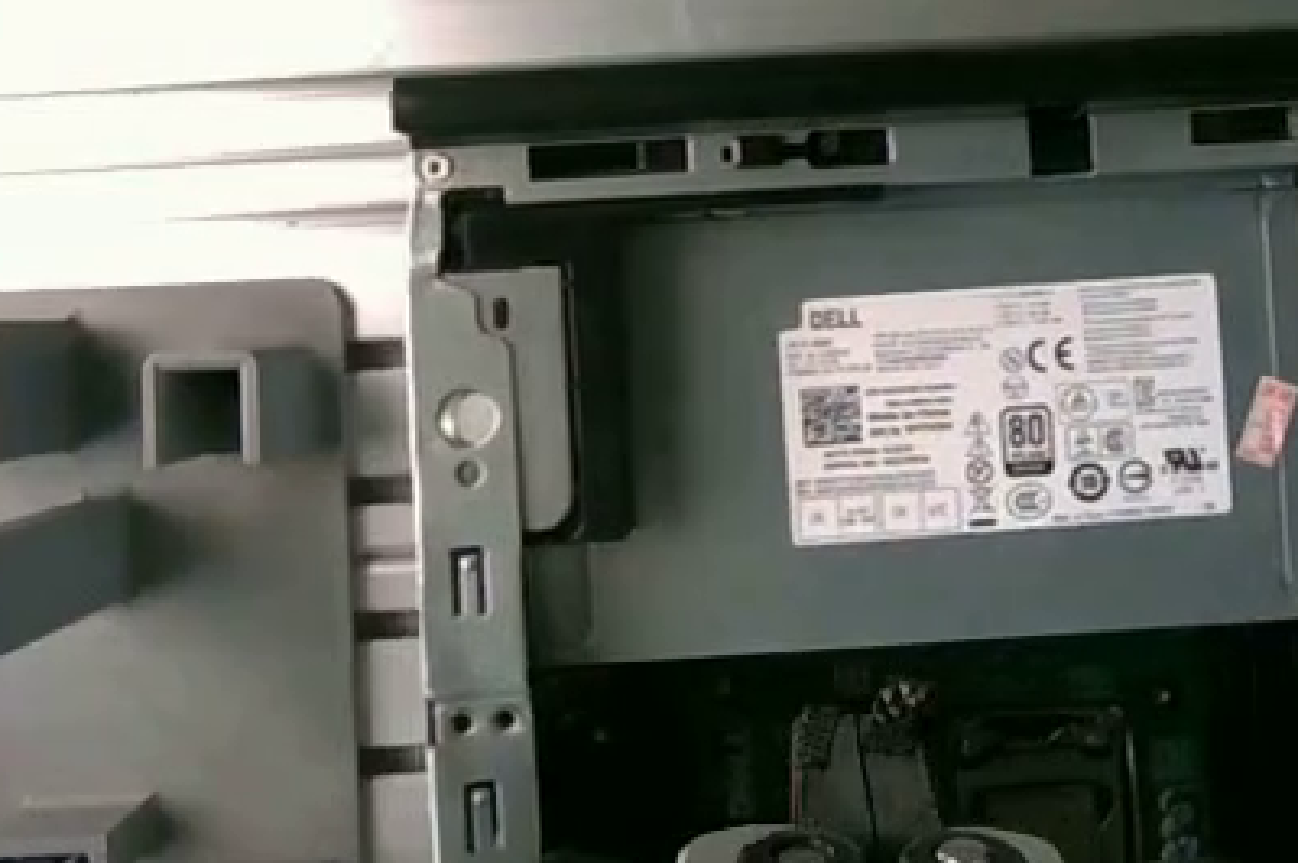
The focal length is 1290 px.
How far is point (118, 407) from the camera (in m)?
0.370
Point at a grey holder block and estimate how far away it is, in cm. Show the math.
Pixel: (257, 407)
Edge pixels: (144, 410), (339, 410)
Apparent size = 339 - 144 = 195 px
Real size: about 5.4 cm
Depth = focal length * real size / apparent size = 1290 * 5.4 / 195 = 35.7 cm
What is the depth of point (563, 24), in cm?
38.3
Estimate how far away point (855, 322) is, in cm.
22.4
